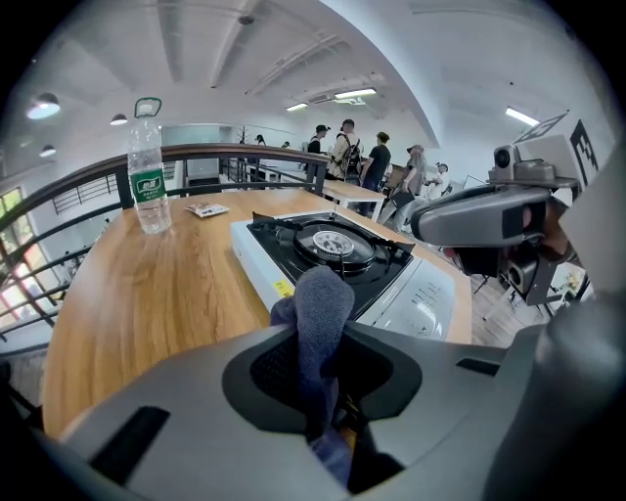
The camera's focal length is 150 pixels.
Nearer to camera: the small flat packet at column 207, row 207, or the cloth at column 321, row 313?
That's the cloth.

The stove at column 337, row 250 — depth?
21.7 centimeters or so.

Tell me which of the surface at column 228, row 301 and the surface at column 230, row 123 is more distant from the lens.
The surface at column 230, row 123.

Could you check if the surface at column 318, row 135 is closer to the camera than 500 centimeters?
yes

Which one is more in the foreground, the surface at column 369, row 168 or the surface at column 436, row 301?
The surface at column 436, row 301, it seems.

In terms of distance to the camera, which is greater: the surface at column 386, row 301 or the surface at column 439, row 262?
The farther one is the surface at column 439, row 262.

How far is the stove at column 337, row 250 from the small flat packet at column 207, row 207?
43.0 centimeters

